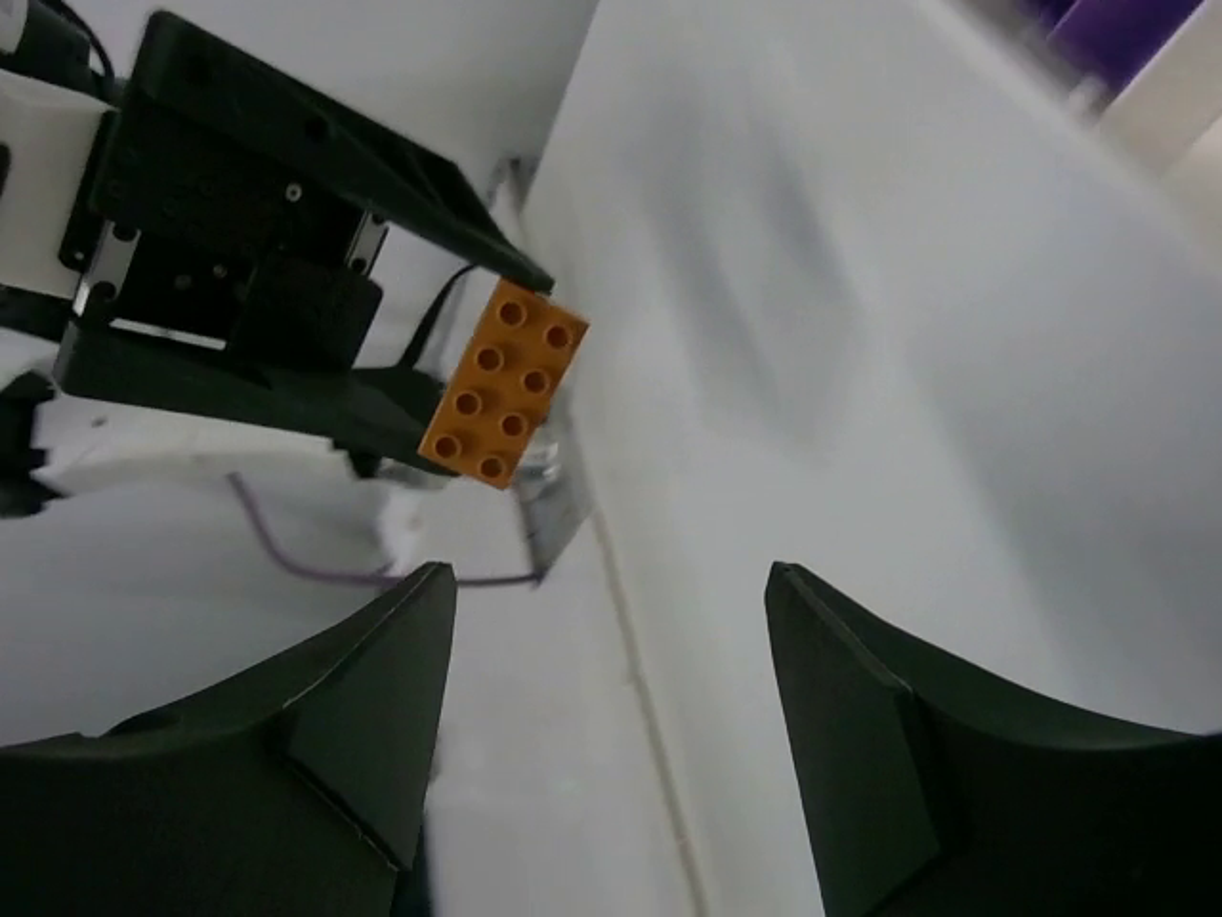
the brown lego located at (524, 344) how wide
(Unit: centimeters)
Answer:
3.2 cm
